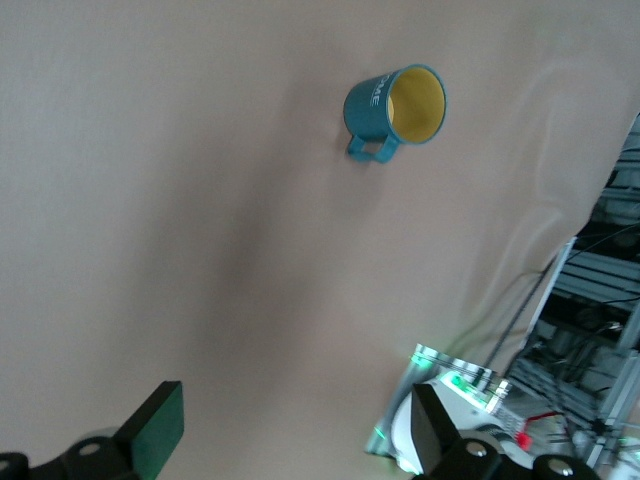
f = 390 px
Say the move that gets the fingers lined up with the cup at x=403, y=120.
0.106 metres right, 0.184 metres up
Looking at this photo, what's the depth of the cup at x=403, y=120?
0.465 metres
